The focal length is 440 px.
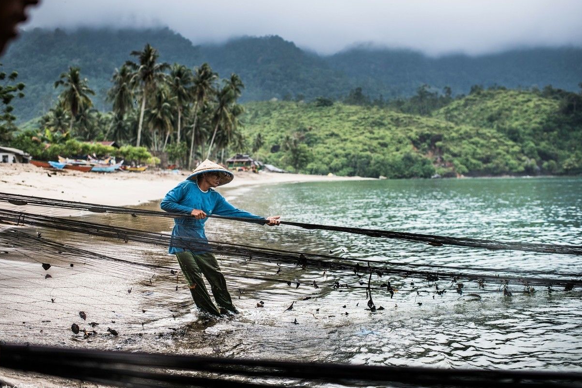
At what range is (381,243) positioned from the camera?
1422 centimetres

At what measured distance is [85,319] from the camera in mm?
5204

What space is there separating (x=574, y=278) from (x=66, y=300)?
9.35 metres

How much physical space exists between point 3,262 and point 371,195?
126 feet

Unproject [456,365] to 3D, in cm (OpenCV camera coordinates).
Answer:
(177, 183, 471)

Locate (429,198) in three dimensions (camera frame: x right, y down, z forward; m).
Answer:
(12.27, 0.43, 39.04)

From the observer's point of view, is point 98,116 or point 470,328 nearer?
point 470,328

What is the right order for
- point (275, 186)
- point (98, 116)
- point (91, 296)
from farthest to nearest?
point (98, 116) > point (275, 186) > point (91, 296)

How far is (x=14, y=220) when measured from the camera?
17.5ft

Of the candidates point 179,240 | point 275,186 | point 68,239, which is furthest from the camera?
point 275,186

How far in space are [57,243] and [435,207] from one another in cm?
2779

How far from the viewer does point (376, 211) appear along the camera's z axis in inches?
1042

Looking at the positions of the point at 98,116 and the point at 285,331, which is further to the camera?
the point at 98,116

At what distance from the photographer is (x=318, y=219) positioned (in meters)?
21.3

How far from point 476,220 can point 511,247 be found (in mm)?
17311

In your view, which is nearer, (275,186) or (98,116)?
(275,186)

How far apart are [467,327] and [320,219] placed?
15480mm

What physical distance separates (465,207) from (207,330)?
27715mm

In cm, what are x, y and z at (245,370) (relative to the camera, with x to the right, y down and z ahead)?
(-21, 80, 200)

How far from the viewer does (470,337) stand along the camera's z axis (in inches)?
219

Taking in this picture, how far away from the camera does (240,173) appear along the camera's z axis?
78078 mm

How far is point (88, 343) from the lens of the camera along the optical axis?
15.2ft

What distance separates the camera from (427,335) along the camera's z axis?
18.3 feet
